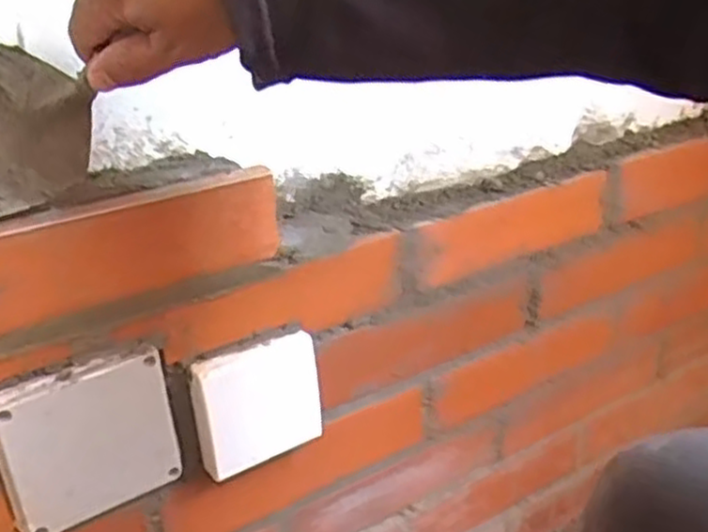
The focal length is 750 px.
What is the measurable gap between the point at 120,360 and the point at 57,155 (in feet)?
0.436

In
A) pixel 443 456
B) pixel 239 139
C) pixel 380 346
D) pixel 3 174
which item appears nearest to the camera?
pixel 3 174

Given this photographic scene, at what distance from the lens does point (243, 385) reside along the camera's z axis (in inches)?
20.28

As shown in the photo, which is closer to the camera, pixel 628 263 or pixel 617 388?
pixel 628 263

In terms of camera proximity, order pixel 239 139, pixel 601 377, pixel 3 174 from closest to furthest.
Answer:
pixel 3 174
pixel 239 139
pixel 601 377

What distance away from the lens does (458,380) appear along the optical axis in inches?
25.96

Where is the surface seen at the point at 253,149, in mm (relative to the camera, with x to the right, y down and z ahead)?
(-70, -81, 524)

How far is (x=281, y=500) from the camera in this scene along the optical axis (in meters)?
0.590

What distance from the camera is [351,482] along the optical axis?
24.62 inches

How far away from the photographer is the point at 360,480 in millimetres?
629

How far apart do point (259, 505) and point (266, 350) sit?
0.137 m

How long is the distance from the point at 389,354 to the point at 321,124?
191 millimetres

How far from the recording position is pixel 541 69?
34.7 centimetres

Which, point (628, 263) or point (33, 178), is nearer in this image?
point (33, 178)

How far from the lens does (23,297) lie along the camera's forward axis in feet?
1.408

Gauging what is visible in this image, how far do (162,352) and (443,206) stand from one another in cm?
25.3

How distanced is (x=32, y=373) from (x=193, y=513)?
0.167 m

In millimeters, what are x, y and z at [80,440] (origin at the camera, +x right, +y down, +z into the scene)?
(-169, 108, 467)

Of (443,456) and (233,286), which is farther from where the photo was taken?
(443,456)

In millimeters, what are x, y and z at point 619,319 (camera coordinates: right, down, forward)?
(267, 53, 759)

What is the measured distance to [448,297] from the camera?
0.623 metres

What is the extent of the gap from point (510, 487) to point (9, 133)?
23.00 inches

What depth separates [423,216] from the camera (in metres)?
0.594
